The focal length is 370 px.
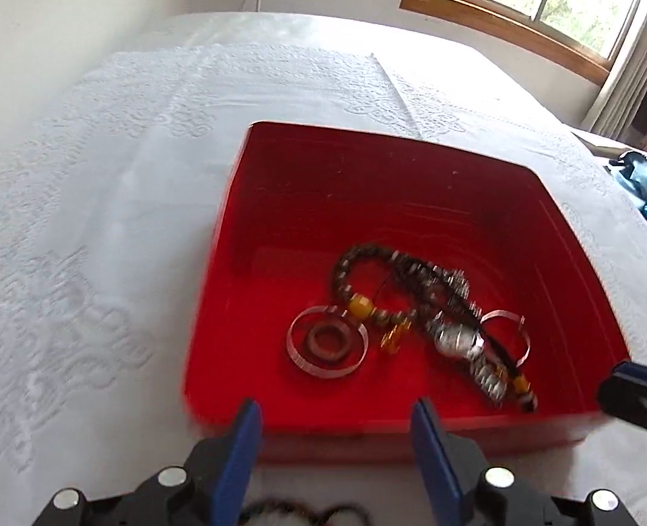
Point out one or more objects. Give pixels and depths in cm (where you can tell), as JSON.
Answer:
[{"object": "brown ring", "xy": [327, 340]}, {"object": "brown bead bracelet", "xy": [365, 264]}, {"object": "red tray", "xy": [365, 192], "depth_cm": 31.8}, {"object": "silver watch", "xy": [455, 337], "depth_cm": 23.1}]

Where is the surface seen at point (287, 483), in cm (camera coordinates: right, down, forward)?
(-2.0, 11.2, 16.7)

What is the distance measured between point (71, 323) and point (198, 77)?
1.420 ft

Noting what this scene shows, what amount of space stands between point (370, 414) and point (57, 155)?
17.10 inches

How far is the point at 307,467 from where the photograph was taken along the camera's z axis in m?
0.17

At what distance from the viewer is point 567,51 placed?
65.89 inches

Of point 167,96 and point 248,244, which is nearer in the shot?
point 248,244

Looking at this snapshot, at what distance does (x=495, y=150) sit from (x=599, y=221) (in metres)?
0.17

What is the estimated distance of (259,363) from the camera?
213mm

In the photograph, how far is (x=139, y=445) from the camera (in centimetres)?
16.9

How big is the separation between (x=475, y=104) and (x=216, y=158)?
1.533 feet

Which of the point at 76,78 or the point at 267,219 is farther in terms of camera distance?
the point at 76,78

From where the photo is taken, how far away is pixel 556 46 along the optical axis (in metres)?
1.66

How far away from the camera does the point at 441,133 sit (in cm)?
45.6

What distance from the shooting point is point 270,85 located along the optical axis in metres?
0.49

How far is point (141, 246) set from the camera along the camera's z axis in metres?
0.26

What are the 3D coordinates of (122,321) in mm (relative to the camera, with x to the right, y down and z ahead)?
(-133, 34, 220)

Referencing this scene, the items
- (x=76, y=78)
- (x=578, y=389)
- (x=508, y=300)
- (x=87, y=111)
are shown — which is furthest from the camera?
(x=76, y=78)
